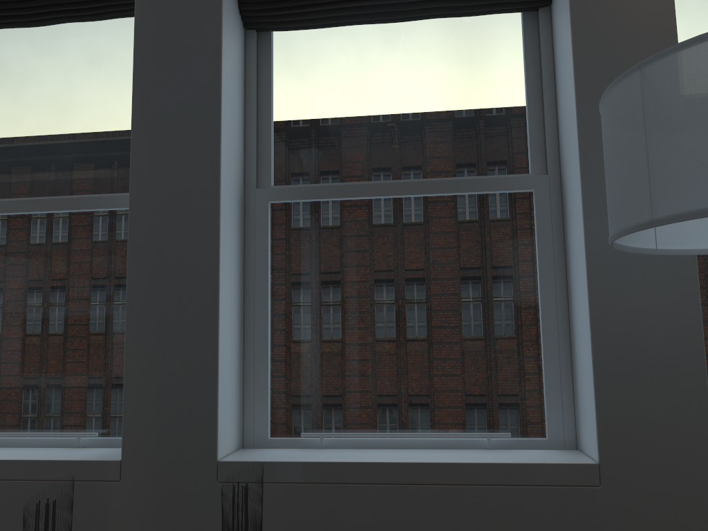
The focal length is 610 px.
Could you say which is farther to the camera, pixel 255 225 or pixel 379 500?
pixel 255 225

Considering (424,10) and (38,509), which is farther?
(424,10)

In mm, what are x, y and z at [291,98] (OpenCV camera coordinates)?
(-300, -799, 2935)

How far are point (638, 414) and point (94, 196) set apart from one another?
2.55 metres

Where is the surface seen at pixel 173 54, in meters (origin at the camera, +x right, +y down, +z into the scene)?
(-0.77, -0.90, 2.63)

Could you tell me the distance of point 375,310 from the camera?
2.72 meters

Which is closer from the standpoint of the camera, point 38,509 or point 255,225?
point 38,509

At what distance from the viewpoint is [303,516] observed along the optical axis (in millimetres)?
2327

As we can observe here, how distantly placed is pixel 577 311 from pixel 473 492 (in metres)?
0.82

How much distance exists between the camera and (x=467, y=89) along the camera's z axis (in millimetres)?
2837

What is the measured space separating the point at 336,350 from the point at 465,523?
2.91 feet

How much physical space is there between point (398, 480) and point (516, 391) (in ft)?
2.19

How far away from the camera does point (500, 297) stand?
8.75ft

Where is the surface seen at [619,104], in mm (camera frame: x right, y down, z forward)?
(612, -372, 1414)

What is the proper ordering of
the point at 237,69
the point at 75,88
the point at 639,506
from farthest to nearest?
the point at 75,88
the point at 237,69
the point at 639,506

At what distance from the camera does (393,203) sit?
109 inches

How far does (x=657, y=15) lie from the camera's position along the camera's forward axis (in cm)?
240

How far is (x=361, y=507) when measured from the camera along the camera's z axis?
231cm

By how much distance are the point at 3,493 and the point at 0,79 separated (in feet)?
6.64

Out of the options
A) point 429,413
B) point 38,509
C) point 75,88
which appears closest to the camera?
point 38,509

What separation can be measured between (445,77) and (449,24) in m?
0.26

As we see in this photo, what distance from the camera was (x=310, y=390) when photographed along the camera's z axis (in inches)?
107

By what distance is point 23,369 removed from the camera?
289 centimetres
